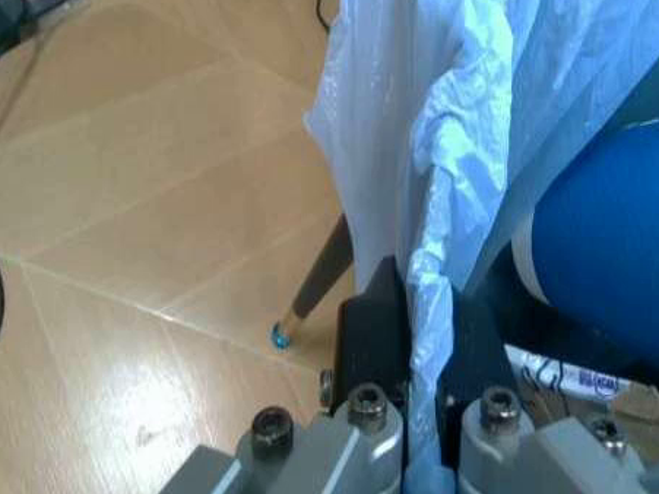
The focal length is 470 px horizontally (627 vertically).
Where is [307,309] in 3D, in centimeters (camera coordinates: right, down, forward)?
(-2.9, 6.8, 68.2)

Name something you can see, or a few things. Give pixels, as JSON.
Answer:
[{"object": "crinkled light-blue bag", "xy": [488, 79]}]

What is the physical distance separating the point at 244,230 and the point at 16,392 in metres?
0.365

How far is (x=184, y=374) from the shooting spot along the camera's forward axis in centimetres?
73.5

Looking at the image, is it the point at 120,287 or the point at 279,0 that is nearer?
the point at 120,287

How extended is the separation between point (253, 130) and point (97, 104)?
25.3 centimetres

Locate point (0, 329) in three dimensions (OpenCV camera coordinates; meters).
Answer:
(-0.455, 0.087, 0.691)

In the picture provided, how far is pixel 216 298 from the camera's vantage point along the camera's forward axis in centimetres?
78.0

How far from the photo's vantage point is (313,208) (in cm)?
87.2

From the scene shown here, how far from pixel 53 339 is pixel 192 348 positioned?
0.617ft

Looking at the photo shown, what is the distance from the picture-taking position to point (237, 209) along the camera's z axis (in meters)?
0.834

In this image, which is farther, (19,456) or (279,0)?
(279,0)

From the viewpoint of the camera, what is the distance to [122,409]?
27.50 inches

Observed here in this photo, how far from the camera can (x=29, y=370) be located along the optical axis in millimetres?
684

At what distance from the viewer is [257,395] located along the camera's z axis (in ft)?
2.465

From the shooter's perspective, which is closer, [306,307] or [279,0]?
[306,307]

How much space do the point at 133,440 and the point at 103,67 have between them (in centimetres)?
47.1

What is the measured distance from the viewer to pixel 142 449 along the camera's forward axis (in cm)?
69.0
